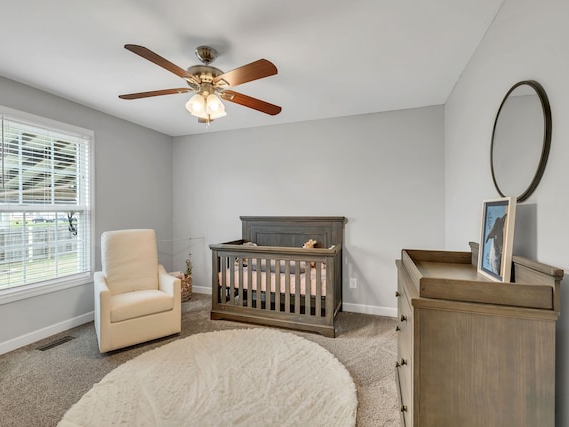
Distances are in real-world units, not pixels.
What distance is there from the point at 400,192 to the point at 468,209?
109cm

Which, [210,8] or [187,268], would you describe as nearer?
[210,8]

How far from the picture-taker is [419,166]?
10.5ft

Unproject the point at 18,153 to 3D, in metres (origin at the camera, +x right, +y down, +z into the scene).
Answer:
(-2.45, -0.55, 2.55)

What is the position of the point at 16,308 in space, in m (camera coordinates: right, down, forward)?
(-2.45, 0.87, 2.54)

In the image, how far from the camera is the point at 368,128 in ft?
11.1

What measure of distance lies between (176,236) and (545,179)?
4.34 metres

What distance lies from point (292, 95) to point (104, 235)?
2.42 meters

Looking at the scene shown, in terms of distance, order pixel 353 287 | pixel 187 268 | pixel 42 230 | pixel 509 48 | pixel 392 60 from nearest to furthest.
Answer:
pixel 509 48 < pixel 392 60 < pixel 42 230 < pixel 353 287 < pixel 187 268

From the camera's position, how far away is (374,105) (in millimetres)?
3123

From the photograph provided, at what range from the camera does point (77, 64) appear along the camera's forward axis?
7.24ft

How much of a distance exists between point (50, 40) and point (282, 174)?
2552mm

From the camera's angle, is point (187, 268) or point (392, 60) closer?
point (392, 60)

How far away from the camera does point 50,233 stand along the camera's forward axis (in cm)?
283

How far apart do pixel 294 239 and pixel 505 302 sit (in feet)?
9.09

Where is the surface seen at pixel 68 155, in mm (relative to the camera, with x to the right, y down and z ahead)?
(-2325, -624, 2985)

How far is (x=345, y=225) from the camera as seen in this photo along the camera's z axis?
3.50m

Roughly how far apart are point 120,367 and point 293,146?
297 centimetres

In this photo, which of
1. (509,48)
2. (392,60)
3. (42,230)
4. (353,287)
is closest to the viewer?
(509,48)

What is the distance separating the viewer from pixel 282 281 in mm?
3076

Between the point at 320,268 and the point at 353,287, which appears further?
the point at 353,287

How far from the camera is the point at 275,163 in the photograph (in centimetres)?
383

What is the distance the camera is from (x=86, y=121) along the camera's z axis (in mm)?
3128
